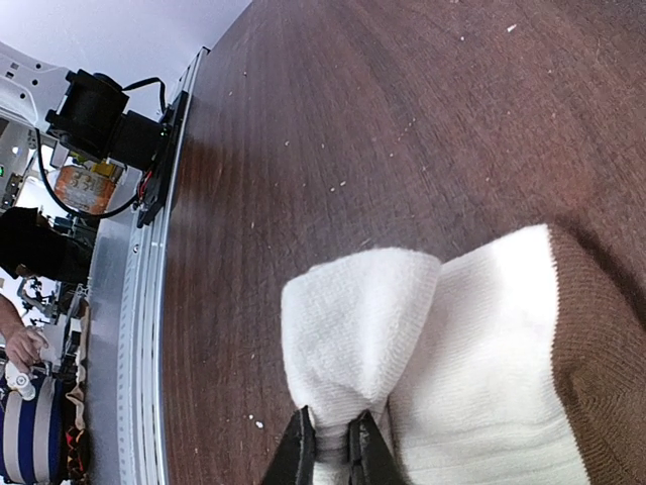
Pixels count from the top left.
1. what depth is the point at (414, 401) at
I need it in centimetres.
8.4 cm
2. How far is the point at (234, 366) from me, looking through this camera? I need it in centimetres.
15.8 cm
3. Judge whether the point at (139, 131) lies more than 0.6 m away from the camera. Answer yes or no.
no
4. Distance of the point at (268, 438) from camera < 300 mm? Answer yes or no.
yes
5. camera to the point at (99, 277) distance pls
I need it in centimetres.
52.5 cm
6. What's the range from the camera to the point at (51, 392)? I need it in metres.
0.661 m
